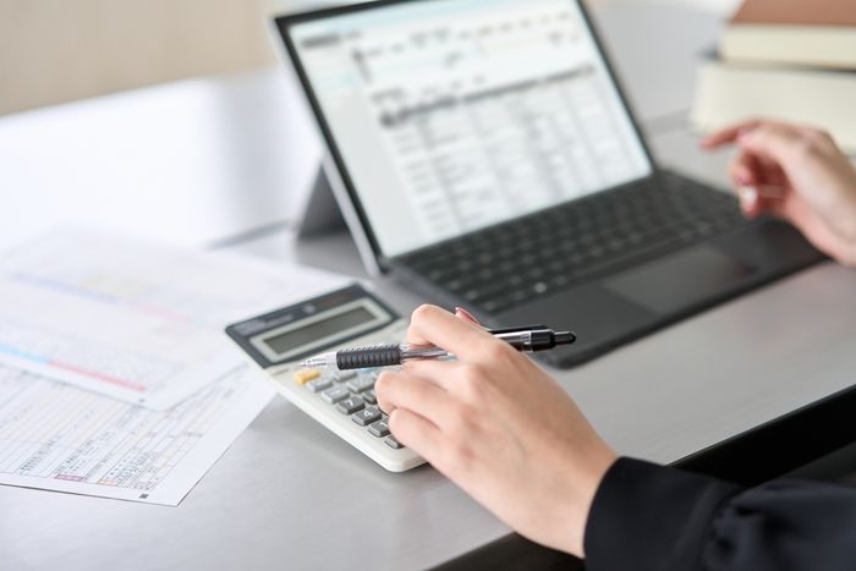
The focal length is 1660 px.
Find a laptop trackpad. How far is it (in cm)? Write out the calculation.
Pixel: (680, 279)
Endpoints: (608, 289), (753, 268)
Span in the image = √((753 − 608)² + (289 − 268)²) = 147 px
Real span ≈ 9.1 cm
Depth = focal length × real span ÷ span in the image = 1660 × 9.1 ÷ 147 = 102.8 cm
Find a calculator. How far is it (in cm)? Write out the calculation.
Pixel: (332, 386)
Endpoints: (285, 308), (410, 467)
Span in the image = √((410 − 285)² + (467 − 308)²) = 202 px
Real span ≈ 11.2 cm
Depth = focal length × real span ÷ span in the image = 1660 × 11.2 ÷ 202 = 92.0 cm
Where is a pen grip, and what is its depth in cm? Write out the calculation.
Pixel: (368, 357)
Endpoints: (336, 361), (400, 353)
Span in the image = √((400 − 336)² + (361 − 353)²) = 64 px
Real span ≈ 3.3 cm
Depth = focal length × real span ÷ span in the image = 1660 × 3.3 ÷ 64 = 85.6 cm
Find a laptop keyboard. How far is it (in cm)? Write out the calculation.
Pixel: (577, 241)
Endpoints: (421, 275), (736, 202)
Span in the image = √((736 − 421)² + (275 − 202)²) = 323 px
Real span ≈ 21.1 cm
Depth = focal length × real span ÷ span in the image = 1660 × 21.1 ÷ 323 = 108.4 cm
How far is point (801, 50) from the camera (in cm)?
125.5
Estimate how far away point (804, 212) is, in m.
1.094
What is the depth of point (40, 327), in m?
0.985
